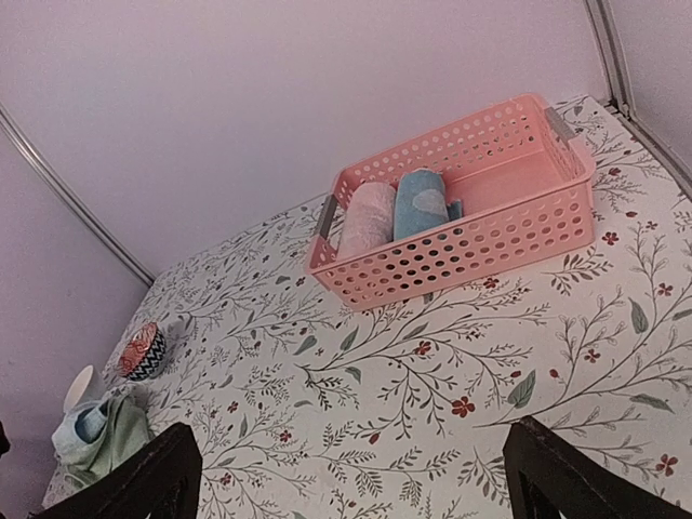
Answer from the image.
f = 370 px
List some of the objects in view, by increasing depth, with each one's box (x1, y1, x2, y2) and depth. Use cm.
- blue rolled towel: [394, 169, 462, 241], 39.7 cm
- pink plastic basket: [306, 94, 595, 310], 41.6 cm
- pink rolled towel: [337, 182, 396, 258], 42.2 cm
- light green cloth: [53, 396, 152, 488], 44.1 cm
- patterned bowl: [118, 322, 167, 382], 51.3 cm
- white cup: [63, 365, 106, 413], 56.0 cm

